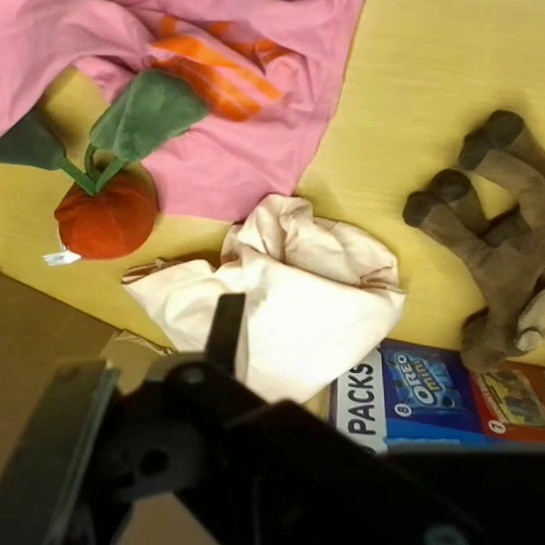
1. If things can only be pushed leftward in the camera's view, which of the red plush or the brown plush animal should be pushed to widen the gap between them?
The red plush.
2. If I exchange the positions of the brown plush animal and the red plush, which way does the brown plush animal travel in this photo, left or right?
Left.
